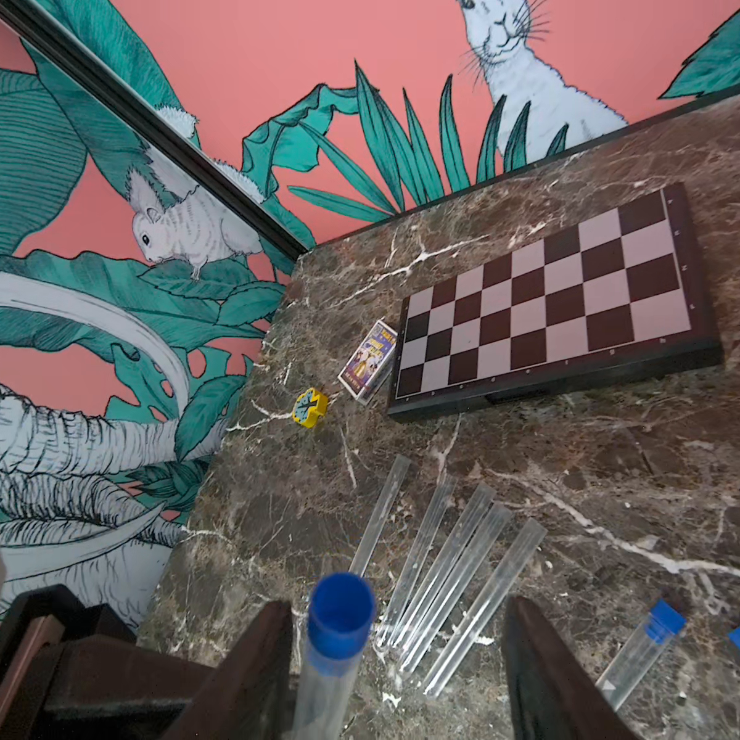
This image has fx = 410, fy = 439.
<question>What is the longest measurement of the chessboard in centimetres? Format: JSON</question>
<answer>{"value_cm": 27.1}</answer>
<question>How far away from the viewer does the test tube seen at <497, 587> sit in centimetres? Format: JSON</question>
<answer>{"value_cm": 31.6}</answer>
